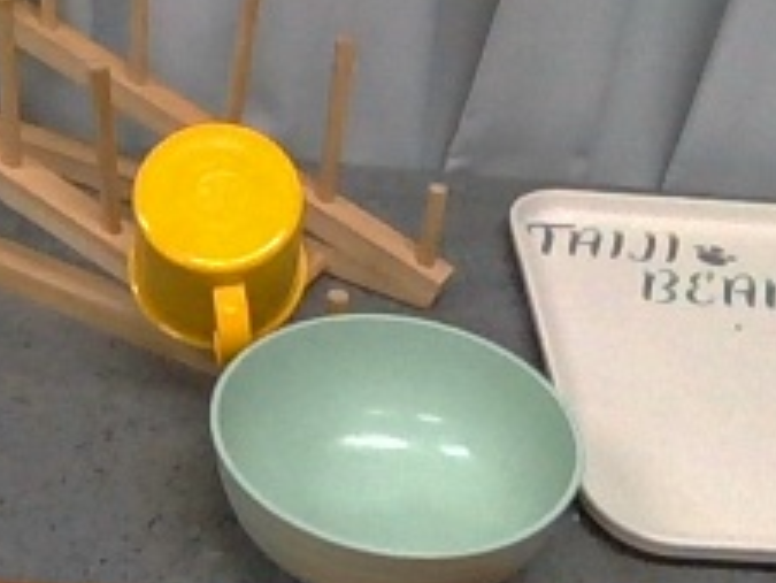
Operator: Okay, and how long is the yellow mug? Measure in inches. A rough figure will do.
Robot: 4 inches
Operator: Would the yellow mug go between two walls 5.4 inches apart? (yes/no)
Robot: yes
